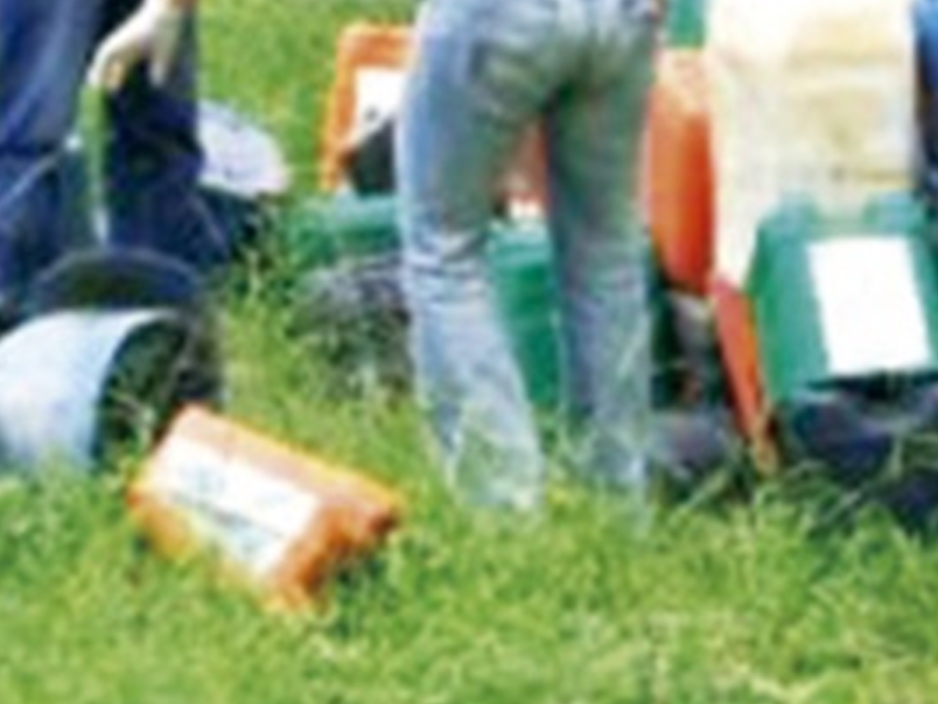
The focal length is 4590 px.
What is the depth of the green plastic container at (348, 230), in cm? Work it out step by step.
Edges: (285, 235), (396, 215)
Actual size ~ 23.1 cm
Size in the image = sqrt((396 - 285)**2 + (235 - 215)**2) = 113 px
Depth = focal length * actual size / size in the image = 4590 * 23.1 / 113 = 938.3 cm
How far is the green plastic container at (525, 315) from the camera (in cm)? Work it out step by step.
Edges: (516, 220), (546, 411)
Actual size ~ 36.4 cm
Size in the image = sqrt((546 - 516)**2 + (411 - 220)**2) = 193 px
Depth = focal length * actual size / size in the image = 4590 * 36.4 / 193 = 865.7 cm
